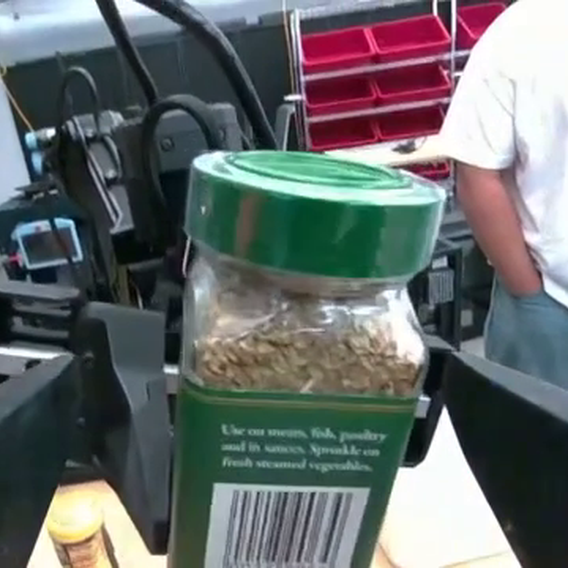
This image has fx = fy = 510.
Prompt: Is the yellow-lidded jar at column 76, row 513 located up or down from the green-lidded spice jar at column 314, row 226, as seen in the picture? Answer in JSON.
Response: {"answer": "down"}

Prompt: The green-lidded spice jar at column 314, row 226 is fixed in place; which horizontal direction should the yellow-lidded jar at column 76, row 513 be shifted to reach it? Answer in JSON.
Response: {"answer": "right"}

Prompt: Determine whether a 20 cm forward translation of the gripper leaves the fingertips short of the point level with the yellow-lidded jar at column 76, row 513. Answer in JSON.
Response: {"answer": true}

